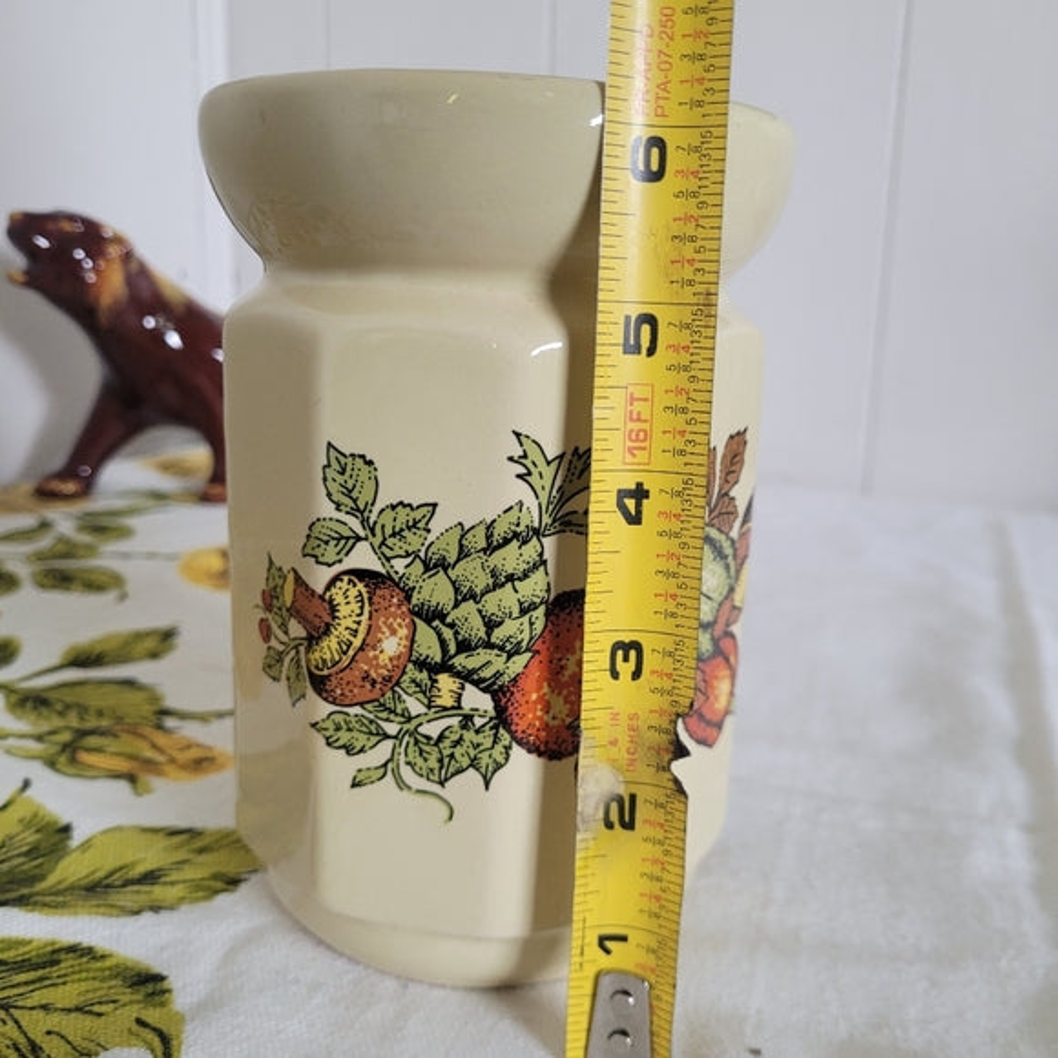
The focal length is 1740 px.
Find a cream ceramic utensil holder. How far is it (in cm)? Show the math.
Pixel: (435, 502)
Edges: (435, 72), (435, 976)
Size in pixels = 976 - 72 = 904 px
True size: about 16.0 cm
Distance from the camera = focal length * true size / size in pixels = 1740 * 16.0 / 904 = 30.8 cm
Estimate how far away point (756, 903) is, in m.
0.351
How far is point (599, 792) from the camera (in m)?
0.307
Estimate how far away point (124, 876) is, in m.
0.350
